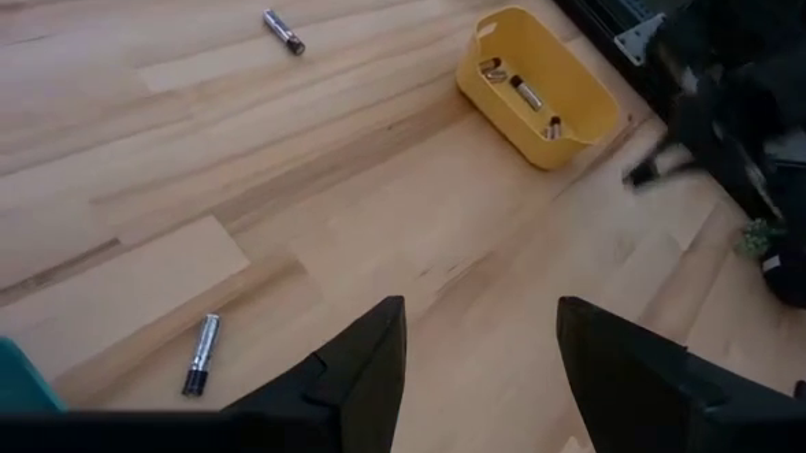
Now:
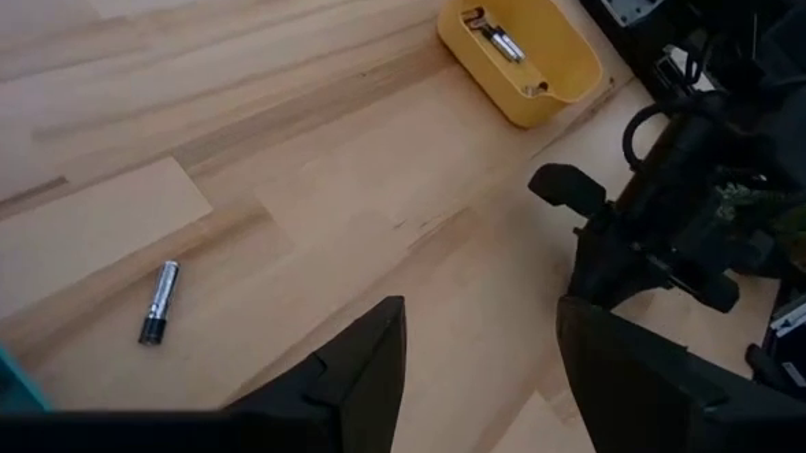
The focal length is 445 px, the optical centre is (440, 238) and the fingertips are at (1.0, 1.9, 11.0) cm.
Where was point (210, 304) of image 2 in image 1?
[247, 355]
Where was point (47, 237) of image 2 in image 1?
[101, 295]
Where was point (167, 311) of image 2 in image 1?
[208, 363]
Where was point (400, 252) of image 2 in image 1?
[427, 298]
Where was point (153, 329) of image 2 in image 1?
[196, 381]
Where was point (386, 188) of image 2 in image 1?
[412, 235]
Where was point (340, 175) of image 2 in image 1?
[367, 225]
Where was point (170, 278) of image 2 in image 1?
[211, 331]
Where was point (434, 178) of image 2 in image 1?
[459, 224]
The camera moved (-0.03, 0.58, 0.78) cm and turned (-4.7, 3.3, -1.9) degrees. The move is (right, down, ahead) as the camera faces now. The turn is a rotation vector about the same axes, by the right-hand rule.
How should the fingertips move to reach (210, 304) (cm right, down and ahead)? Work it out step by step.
In image 1: (247, 355)
Lens distortion: small
Without the rotation = (247, 355) rotated by (4.7, -3.3, 1.9) degrees = (216, 312)
Parallax in y = 312 - 304 = 8 px, too small to triangulate
Estimated depth: about 24.6 cm
Right of the camera: about -12.9 cm
Down from the camera: about 3.7 cm
Offset = (right, down, depth) - fingertips = (-12.9, 3.7, 24.6) - (1.0, 1.9, 11.0) = (-13.9, 1.8, 13.6) cm
Would closing now pinch that exact spot? no
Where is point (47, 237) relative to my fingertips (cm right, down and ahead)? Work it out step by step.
In image 1: (101, 295)
Lens distortion: small
Without the rotation = (101, 295) rotated by (4.7, -3.3, 1.9) degrees = (60, 248)
Parallax in x = 60 - 47 = 13 px
Pixels from centre = 60 - 440 = -380 px
Depth = (focal length * move right - pixels from centre * move ahead) / parallax = (445 * (-0.03) - (-380) * 0.78) / 13 = (-13.35 - (-296.4)) / 13 = 283.05 / 13 = 21.8 cm
Right of the camera: about -19.6 cm
Down from the camera: about 0.0 cm
Offset = (right, down, depth) - fingertips = (-19.6, 0.0, 21.8) - (1.0, 1.9, 11.0) = (-20.6, -1.9, 10.8) cm
Would closing now pinch that exact spot? no
